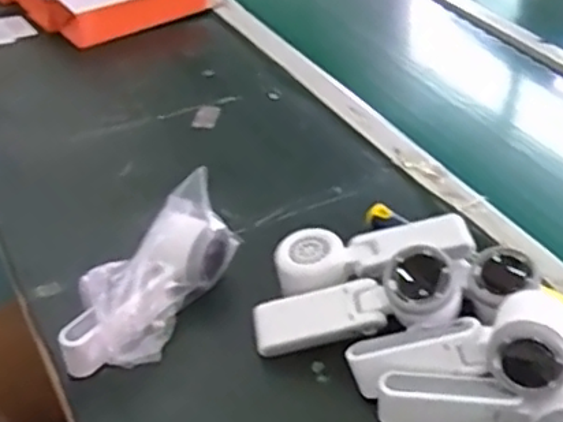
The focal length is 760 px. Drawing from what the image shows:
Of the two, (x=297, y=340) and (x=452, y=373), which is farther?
(x=297, y=340)

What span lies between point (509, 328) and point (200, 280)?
0.887ft

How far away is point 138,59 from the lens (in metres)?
1.076

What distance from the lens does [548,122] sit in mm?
2325

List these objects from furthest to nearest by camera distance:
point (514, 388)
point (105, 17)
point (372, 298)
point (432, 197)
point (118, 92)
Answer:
1. point (105, 17)
2. point (118, 92)
3. point (432, 197)
4. point (372, 298)
5. point (514, 388)

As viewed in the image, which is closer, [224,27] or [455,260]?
[455,260]

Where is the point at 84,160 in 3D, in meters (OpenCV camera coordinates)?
(-0.215, -0.057, 0.861)

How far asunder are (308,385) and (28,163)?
0.432m

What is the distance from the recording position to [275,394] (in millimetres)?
623

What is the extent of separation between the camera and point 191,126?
91.8 centimetres

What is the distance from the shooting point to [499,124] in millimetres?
1949

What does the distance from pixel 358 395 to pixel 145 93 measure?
1.718ft

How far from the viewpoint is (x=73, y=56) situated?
41.66 inches

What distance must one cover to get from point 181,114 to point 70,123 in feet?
0.414

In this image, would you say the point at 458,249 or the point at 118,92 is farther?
the point at 118,92

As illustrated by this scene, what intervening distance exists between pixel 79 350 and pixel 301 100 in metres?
0.449

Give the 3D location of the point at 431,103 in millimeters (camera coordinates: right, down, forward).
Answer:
(377, -272, 1889)

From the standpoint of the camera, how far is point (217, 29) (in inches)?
44.52

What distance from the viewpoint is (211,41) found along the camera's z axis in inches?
43.33

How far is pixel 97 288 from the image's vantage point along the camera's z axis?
2.016ft

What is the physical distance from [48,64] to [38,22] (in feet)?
0.530

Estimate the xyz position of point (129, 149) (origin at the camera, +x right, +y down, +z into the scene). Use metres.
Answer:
(-0.170, -0.070, 0.874)

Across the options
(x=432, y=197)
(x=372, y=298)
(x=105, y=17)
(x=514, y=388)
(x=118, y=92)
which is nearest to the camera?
(x=514, y=388)
